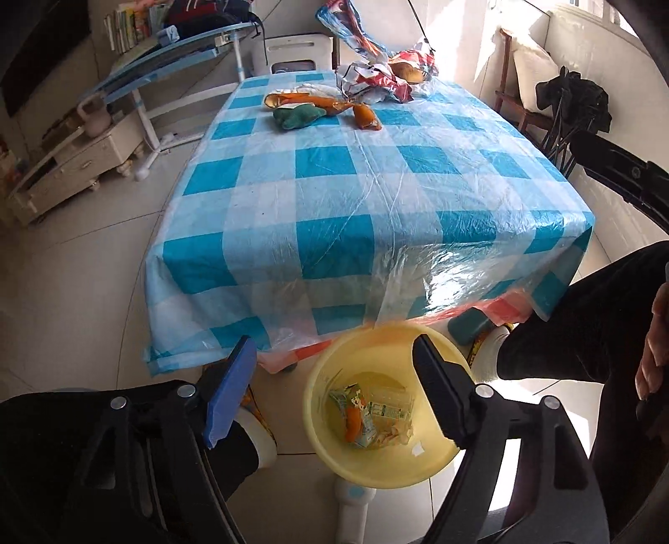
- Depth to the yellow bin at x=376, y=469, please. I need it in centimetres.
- 27.1 centimetres
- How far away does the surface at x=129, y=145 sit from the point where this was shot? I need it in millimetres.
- 945 millimetres
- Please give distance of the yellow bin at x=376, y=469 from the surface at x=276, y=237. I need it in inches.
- 12.7 inches
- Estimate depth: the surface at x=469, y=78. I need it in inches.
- 36.3 inches
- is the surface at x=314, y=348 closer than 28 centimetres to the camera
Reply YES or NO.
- NO
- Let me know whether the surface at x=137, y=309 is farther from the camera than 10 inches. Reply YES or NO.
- YES
